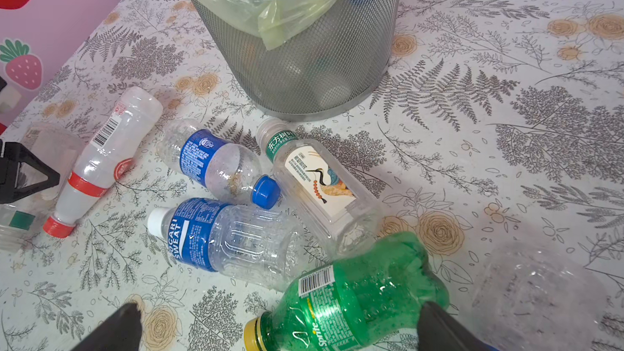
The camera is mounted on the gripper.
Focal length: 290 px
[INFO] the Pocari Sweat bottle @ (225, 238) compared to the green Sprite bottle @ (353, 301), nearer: the green Sprite bottle
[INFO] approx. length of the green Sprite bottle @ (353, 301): 5.7 in
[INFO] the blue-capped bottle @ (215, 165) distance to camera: 11.9 in
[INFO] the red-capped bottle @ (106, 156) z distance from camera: 14.3 in
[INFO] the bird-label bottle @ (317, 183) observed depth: 9.8 in
